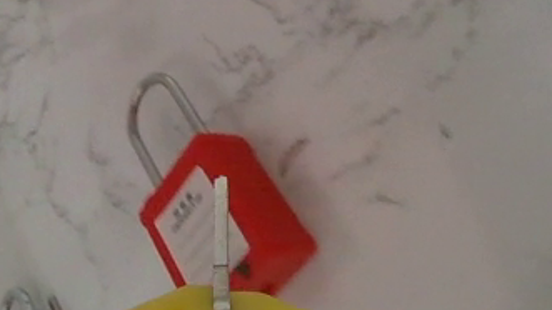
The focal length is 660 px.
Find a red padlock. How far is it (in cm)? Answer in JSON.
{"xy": [270, 244], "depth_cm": 17.3}
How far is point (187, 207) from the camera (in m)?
0.194
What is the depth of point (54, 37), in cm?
30.4
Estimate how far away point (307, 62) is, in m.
0.194
